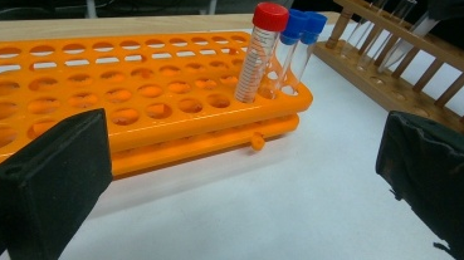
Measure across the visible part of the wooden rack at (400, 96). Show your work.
Actual size ~ 8.7 cm
Opposite edges: (388, 110), (425, 37)
Apparent size = sqrt((425 - 388)**2 + (110 - 37)**2) = 82 px
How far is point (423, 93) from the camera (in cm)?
34.3
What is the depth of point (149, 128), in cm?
17.3
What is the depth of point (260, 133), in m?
0.228
